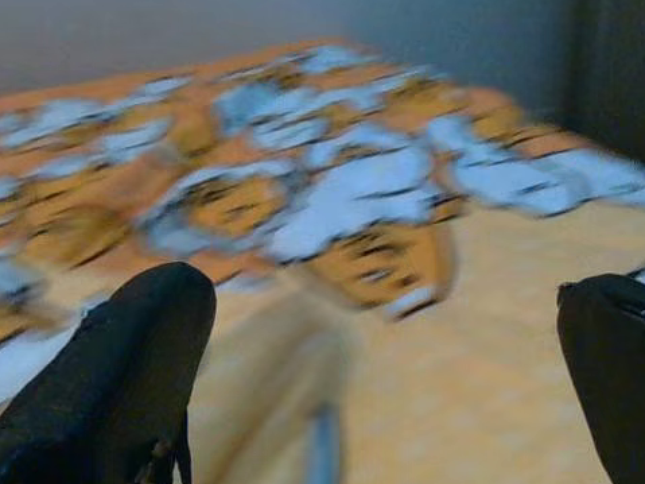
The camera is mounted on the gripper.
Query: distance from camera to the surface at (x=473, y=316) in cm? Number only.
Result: 34
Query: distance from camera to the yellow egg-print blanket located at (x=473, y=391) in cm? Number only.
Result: 29
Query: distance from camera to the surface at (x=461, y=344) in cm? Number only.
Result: 32
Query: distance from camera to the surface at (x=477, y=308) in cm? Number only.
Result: 35
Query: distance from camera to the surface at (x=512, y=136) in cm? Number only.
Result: 60
